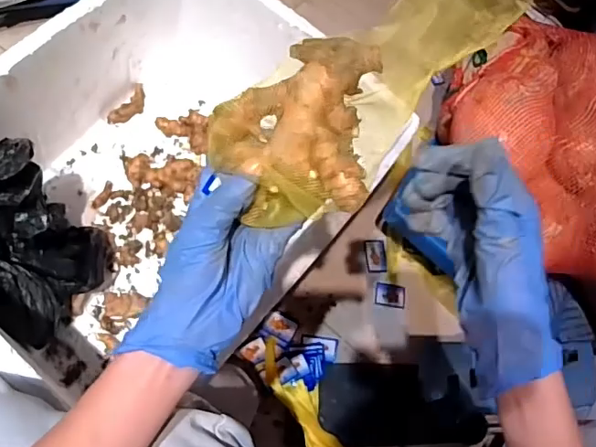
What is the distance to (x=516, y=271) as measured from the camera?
0.28m

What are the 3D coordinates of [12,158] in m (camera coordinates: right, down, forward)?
(-0.331, -0.079, 0.594)

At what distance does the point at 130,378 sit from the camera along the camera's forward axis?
0.32 m

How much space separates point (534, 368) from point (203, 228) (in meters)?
0.20

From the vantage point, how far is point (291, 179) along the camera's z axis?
1.058ft

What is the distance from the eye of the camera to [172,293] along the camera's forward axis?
1.080 ft

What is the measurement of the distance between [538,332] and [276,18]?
61.4 cm

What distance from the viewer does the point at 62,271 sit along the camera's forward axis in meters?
0.73

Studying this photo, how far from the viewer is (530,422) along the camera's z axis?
295mm

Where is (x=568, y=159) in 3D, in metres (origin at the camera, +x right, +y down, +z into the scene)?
(0.368, -0.087, 0.695)

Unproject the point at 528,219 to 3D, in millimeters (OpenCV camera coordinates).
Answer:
(127, -3, 291)

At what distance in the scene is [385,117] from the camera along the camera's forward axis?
1.060 feet

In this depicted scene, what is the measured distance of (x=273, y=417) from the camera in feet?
2.74

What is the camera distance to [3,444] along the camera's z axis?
32.0cm
